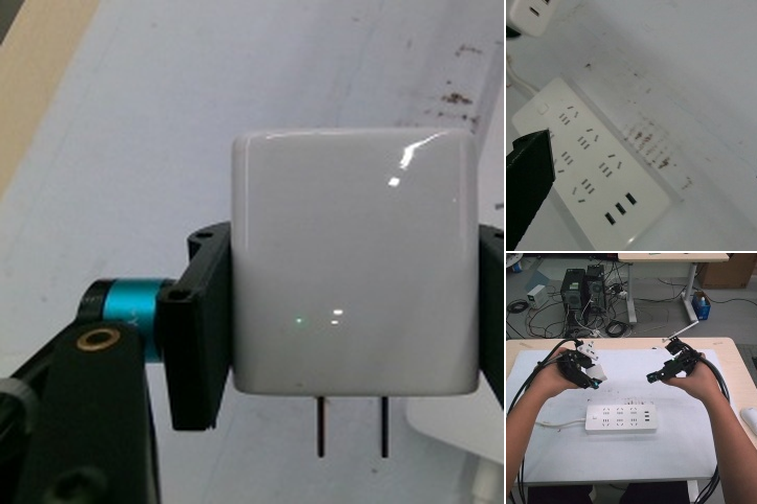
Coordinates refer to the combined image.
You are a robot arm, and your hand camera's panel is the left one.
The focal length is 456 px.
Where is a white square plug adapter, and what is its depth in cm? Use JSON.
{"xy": [353, 257], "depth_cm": 8.8}
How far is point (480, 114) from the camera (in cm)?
25.5
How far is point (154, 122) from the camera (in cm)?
29.5
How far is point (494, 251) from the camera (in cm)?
8.7
